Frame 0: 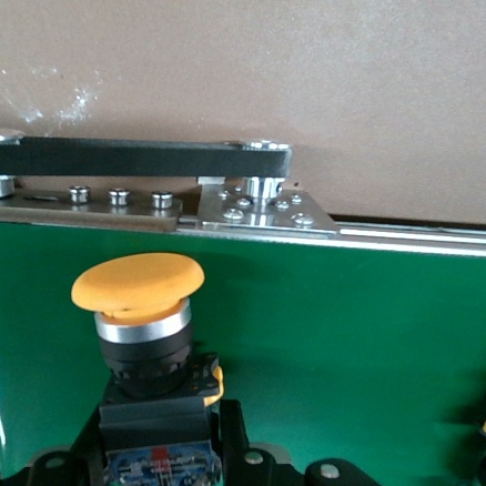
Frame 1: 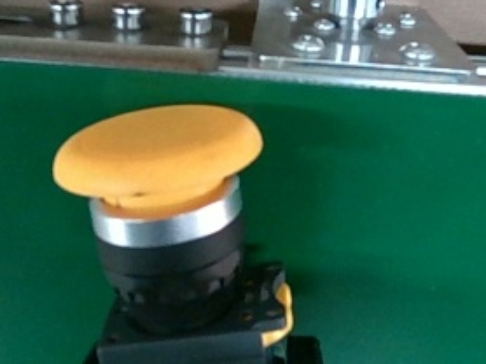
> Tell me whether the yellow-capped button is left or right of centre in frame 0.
left
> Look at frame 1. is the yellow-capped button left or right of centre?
left
